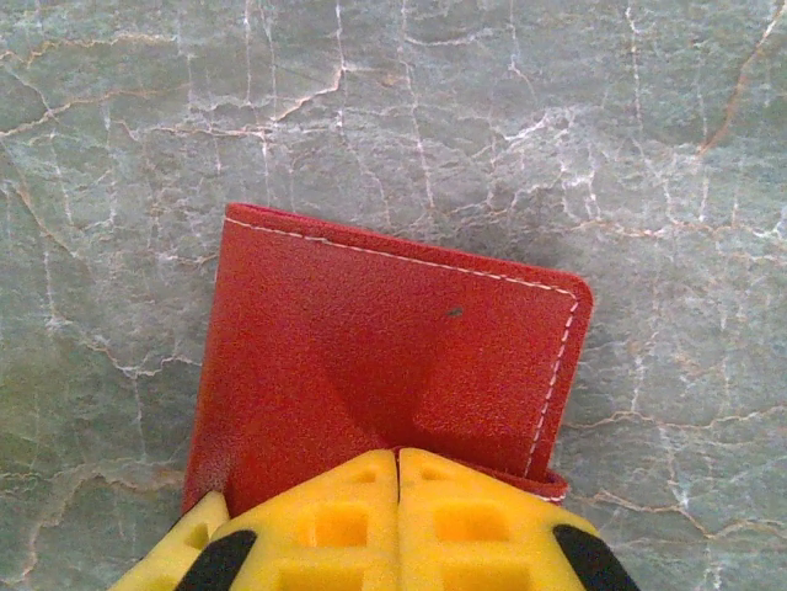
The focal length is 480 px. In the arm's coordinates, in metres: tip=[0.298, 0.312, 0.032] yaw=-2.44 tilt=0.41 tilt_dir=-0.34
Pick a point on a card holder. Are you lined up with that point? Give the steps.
Card holder: pixel (383, 357)
Going straight down, the gripper lands at: (417, 434)
Offset right in the picture ≈ -0.004 m
Offset up in the picture ≈ 0.022 m
Picture right, in the arm's axes = (cos(yaw), sin(yaw)) = (cos(-2.44), sin(-2.44)) = (-0.764, -0.645)
Picture up, in the arm's axes = (-sin(yaw), cos(yaw)) = (0.645, -0.764)
Move = offset right · picture right + offset up · picture up = -0.004 · (-0.764, -0.645) + 0.022 · (0.645, -0.764) = (0.017, -0.014) m
Goal = tip + move = (0.298, 0.312) + (0.017, -0.014) = (0.315, 0.298) m
Length of the move = √(0.017² + (-0.014)²) = 0.022 m
Lined up (within 0.02 m)? 0.022 ≥ 0.02, so no
